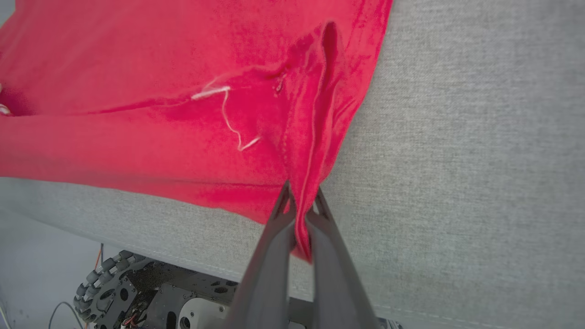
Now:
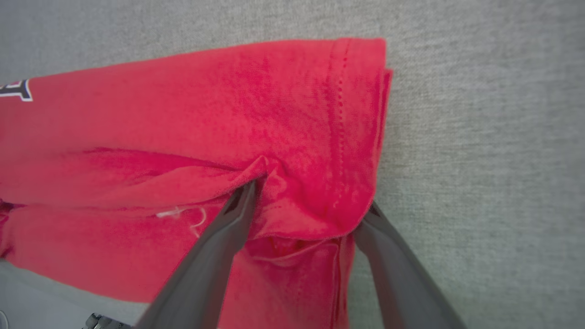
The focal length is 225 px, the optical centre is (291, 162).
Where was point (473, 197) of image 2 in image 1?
[458, 121]
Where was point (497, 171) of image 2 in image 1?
[477, 102]
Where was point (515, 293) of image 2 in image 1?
[487, 199]
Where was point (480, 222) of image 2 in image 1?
[462, 141]
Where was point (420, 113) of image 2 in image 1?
[423, 57]
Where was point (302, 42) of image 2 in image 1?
out of view
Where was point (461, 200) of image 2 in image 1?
[449, 124]
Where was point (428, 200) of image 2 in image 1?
[424, 123]
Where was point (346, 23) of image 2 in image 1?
out of view
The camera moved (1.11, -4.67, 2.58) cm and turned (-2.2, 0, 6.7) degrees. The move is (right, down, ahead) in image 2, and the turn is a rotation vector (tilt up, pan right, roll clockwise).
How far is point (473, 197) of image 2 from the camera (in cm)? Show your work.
Same point in image 1: (458, 121)
Lens distortion: small
Corrected for the turn = (458, 121) rotated by (2.2, 0, -6.7) degrees = (453, 93)
Disparity in y = 93 - 197 = -104 px
Pixels from centre = 93 - 162 = -69 px
Depth = (focal length × move down - pixels from centre × move ahead) / disparity = (225 × (-4.67) - (-69) × 2.58) / (-104) = (-1050.75 - (-178.02)) / (-104) = -872.73 / (-104) = 8.4 cm
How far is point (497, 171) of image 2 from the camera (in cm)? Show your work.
Same point in image 1: (477, 102)
Lens distortion: too large to triangulate
Estimated depth ≈ 7.8 cm
